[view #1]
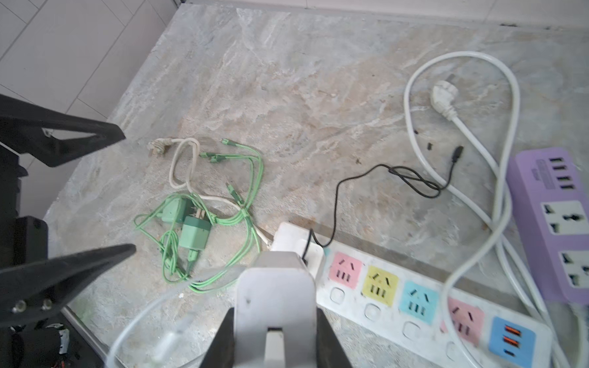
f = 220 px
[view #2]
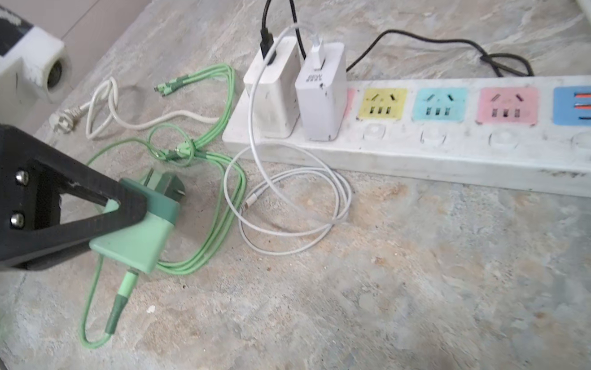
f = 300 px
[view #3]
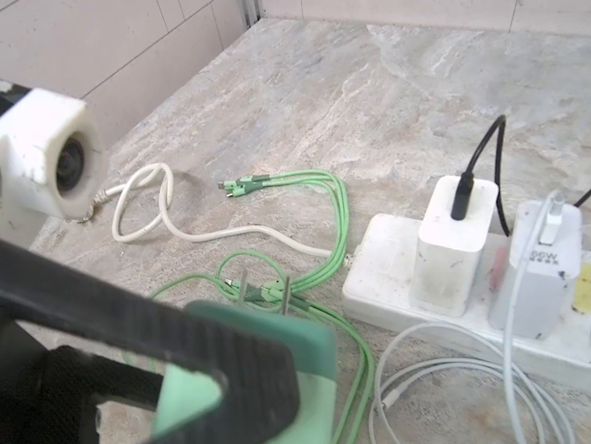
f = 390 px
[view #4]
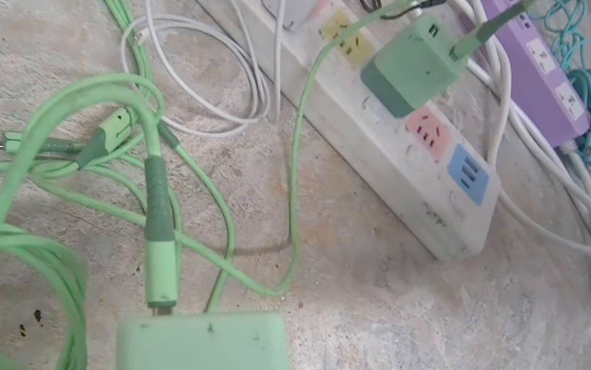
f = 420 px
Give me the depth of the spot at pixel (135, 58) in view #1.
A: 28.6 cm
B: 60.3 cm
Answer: B
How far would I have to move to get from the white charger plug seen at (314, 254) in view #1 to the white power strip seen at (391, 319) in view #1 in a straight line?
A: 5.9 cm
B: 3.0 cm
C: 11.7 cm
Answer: C
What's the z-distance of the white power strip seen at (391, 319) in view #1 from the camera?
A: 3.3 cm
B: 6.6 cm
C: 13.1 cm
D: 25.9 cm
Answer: D
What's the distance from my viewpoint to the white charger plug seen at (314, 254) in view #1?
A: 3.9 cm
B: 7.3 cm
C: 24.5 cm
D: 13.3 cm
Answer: C
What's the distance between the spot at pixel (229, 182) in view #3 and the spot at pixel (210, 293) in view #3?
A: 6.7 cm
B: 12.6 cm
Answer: B
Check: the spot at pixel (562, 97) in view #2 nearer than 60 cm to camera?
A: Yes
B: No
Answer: A
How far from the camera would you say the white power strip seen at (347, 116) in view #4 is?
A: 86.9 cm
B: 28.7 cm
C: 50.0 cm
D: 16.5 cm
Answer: B
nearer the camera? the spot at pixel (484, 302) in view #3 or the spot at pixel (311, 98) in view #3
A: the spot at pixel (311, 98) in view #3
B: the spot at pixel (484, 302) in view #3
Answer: B
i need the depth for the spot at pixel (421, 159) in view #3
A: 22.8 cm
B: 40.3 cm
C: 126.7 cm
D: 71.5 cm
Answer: B
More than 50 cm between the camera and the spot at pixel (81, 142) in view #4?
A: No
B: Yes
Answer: A
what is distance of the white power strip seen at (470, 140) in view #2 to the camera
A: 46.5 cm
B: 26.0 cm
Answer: B
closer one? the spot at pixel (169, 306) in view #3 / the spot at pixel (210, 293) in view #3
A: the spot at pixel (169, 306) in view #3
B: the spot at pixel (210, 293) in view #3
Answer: A
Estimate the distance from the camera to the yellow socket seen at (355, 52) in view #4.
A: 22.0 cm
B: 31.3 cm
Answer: B
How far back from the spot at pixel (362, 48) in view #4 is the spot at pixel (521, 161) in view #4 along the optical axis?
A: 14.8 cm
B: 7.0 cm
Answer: A
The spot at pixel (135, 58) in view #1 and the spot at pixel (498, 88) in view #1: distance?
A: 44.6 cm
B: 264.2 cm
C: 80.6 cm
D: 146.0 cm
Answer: C
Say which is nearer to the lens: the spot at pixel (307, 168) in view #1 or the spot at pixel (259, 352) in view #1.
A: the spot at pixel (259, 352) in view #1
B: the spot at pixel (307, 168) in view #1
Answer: A
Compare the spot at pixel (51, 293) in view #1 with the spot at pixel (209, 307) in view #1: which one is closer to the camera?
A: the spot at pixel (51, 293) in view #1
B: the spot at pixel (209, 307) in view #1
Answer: A
